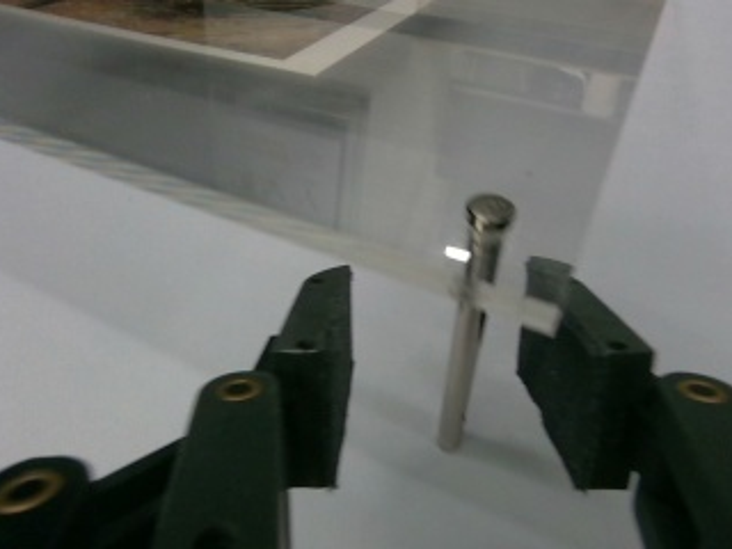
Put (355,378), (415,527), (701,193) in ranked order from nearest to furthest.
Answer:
(415,527) < (355,378) < (701,193)

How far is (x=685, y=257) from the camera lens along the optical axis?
0.144 m

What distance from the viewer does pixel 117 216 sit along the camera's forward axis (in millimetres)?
184

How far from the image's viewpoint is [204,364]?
14.4 centimetres

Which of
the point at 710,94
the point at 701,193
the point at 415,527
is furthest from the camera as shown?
the point at 710,94

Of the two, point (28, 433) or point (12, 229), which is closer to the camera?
point (28, 433)

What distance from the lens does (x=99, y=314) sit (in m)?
0.159

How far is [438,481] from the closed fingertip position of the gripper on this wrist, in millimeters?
41

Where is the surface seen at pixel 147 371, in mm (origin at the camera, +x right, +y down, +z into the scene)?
(-62, 28, 145)

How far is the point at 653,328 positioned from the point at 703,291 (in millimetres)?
21

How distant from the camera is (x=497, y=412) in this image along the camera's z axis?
12.5 cm

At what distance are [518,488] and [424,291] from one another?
59 mm

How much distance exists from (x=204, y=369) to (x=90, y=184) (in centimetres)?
10.1

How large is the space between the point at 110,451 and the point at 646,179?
0.182m

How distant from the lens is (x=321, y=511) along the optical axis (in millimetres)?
117

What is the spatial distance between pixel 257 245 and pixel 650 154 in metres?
0.141

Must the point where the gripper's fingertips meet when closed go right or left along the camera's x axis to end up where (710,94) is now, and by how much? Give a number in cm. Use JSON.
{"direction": "right", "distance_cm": 11.7}

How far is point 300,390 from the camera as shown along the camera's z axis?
0.070m

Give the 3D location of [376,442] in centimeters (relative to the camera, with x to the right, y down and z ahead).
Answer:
(0.3, 4.2, 12.5)

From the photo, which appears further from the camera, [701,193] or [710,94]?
[710,94]

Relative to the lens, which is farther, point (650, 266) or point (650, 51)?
point (650, 51)

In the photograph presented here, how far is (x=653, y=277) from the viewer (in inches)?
5.55

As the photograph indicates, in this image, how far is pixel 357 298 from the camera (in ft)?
0.487

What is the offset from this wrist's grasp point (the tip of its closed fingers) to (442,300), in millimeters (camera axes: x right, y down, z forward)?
(7, -1, 33)

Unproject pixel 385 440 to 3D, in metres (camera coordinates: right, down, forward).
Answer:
(0.005, 0.042, 0.125)

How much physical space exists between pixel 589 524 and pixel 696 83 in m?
0.174

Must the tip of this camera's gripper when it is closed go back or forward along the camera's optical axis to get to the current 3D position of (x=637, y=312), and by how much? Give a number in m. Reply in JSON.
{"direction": "forward", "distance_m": 0.024}
